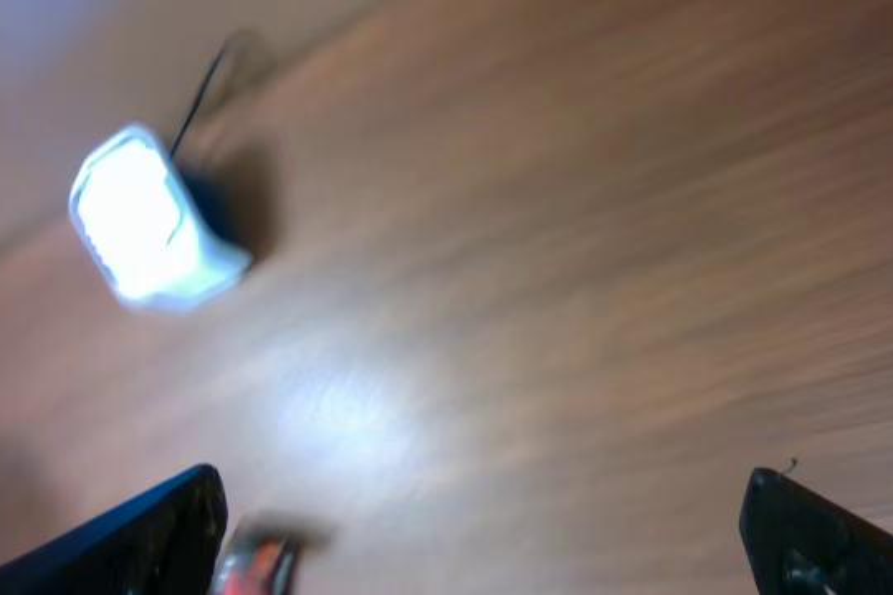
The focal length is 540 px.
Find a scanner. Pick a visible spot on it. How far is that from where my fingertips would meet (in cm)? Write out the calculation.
Where the fingertips would meet: pixel (483, 493), depth: about 9.5 cm
Scanner: pixel (148, 215), depth: about 42.7 cm
Ahead = object depth - fingertip depth = 42.7 - 9.5 = 33.2 cm
Right of the fingertips: about -26.9 cm
Down from the fingertips: about -10.0 cm
Straight-line distance = sqrt(ahead^2 + right^2 + down^2) = sqrt(33.2^2 + (-26.9)^2 + (-10.0)^2) = 43.9 cm
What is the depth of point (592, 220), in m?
0.370
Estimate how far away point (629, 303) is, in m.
0.357
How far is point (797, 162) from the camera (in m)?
0.328
